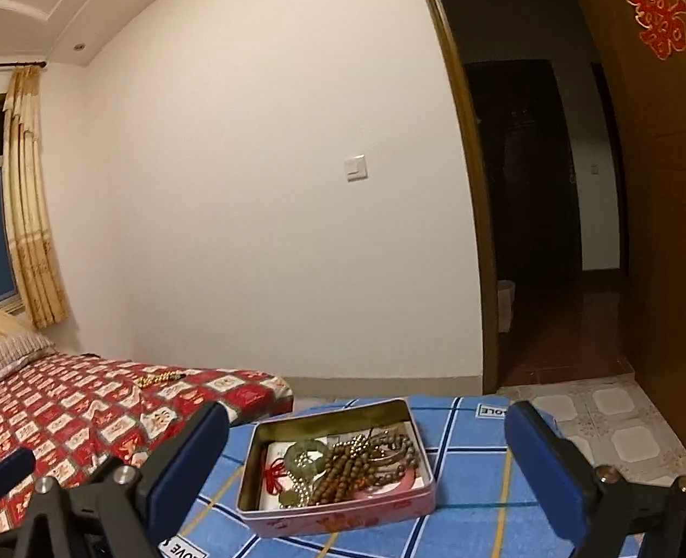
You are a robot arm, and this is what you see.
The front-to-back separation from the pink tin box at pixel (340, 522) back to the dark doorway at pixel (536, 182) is two hundred twelve centimetres.
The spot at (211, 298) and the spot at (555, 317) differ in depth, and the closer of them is the spot at (211, 298).
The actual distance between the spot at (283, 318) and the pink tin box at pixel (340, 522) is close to one hundred thirty-five centimetres.
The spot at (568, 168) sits two hundred twenty-five centimetres from the camera.
